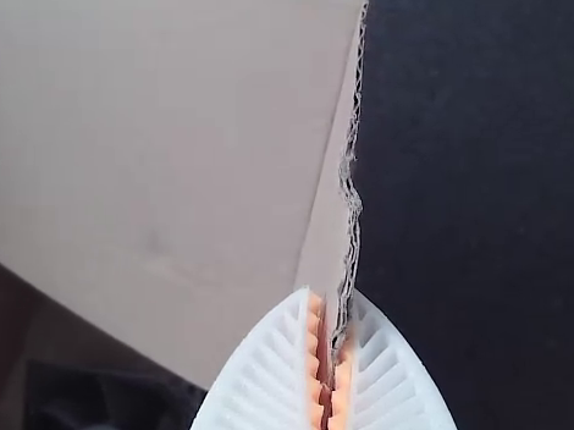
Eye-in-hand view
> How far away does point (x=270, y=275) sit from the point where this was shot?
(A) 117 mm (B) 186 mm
B
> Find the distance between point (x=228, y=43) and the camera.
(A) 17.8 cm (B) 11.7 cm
A
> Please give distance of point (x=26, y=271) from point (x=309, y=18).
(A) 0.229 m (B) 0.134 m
B
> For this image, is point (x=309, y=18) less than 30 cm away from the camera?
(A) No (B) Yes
B
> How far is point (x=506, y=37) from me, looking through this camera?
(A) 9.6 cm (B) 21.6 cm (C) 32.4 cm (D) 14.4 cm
C
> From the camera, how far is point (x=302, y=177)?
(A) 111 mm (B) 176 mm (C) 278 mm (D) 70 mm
B
